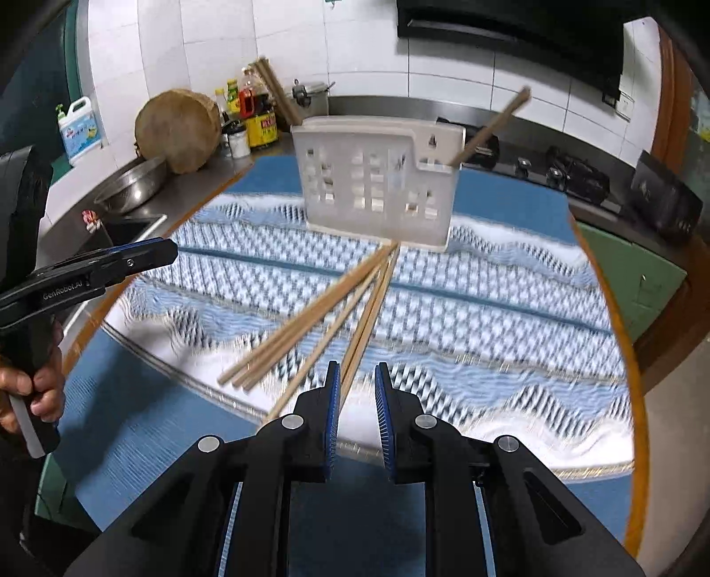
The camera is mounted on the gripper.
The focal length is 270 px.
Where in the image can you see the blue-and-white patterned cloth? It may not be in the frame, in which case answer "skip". x=488, y=311
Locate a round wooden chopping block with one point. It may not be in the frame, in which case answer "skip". x=178, y=129
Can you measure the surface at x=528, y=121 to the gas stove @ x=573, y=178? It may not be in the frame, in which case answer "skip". 326 mm.
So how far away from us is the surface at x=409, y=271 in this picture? 296 mm.
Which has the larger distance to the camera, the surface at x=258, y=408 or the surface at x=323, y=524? The surface at x=258, y=408.
